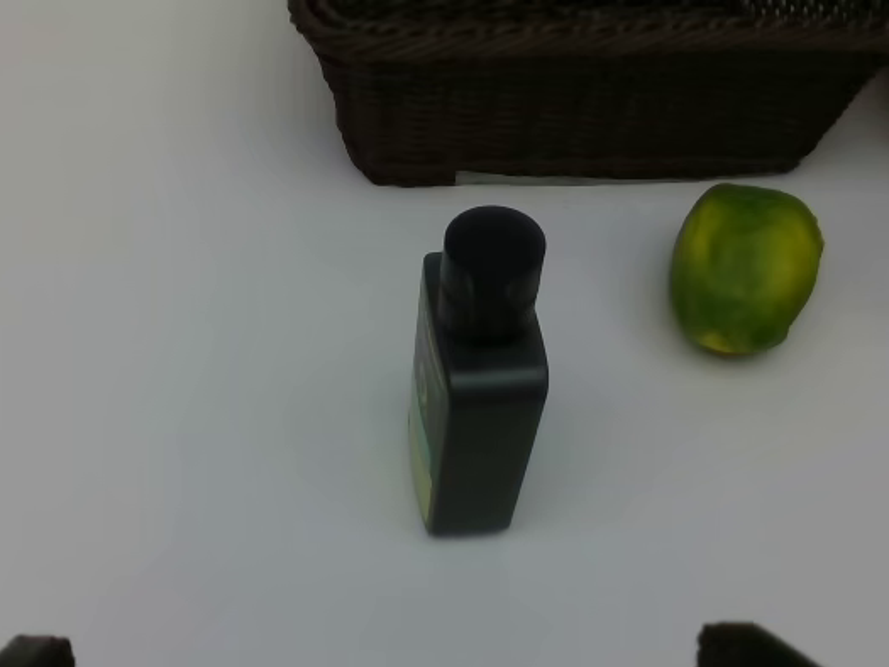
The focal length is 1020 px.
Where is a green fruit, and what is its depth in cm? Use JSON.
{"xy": [744, 268], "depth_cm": 43.4}
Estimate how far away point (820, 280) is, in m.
0.499
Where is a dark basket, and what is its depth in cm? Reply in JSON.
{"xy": [585, 102], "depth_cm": 48.1}
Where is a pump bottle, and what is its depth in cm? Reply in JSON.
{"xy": [476, 383], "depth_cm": 33.4}
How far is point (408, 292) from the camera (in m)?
0.491
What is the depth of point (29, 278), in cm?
49.2
